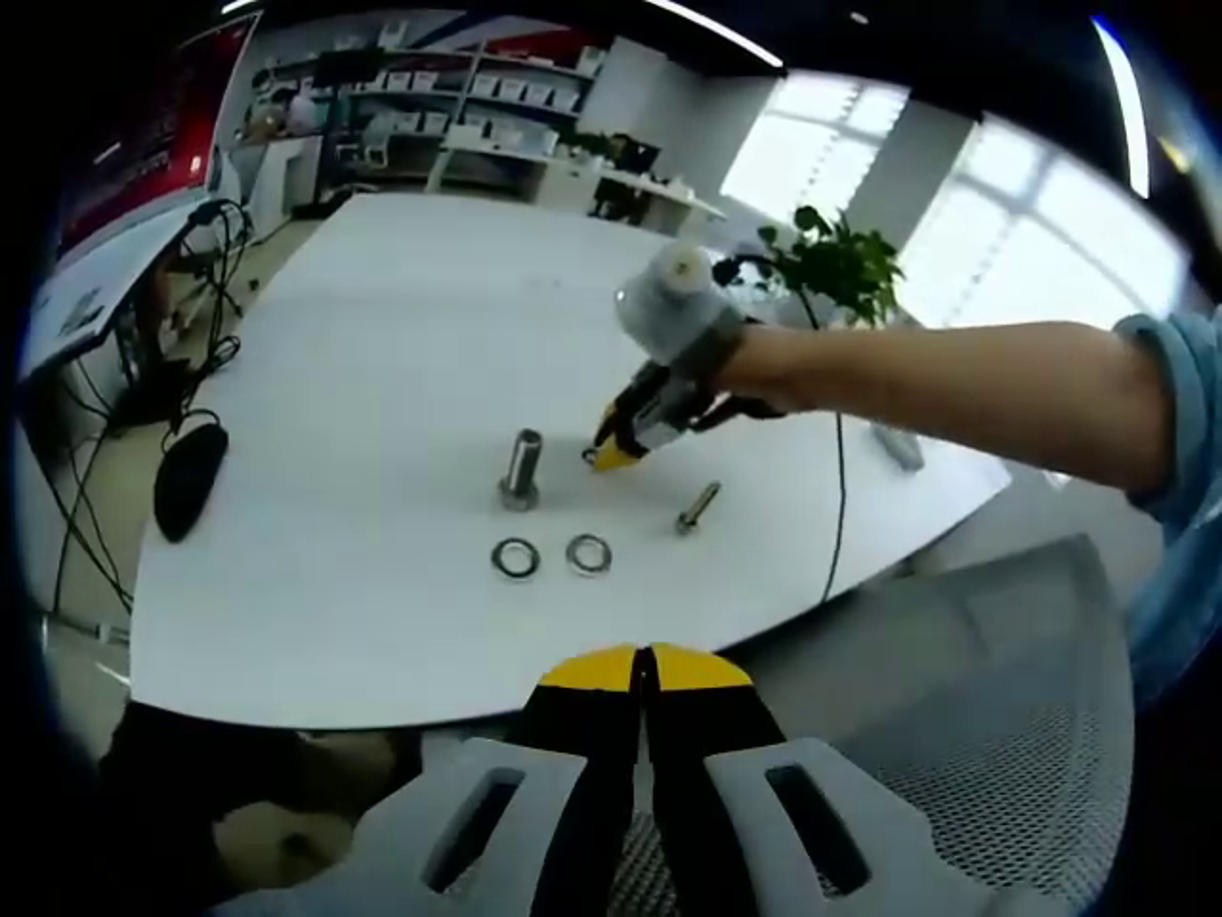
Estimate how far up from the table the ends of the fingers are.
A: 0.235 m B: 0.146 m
B

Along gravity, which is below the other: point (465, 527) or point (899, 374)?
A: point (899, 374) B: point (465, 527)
B

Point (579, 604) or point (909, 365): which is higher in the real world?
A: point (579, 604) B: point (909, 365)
B

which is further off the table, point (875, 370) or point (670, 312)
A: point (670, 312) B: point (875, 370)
B

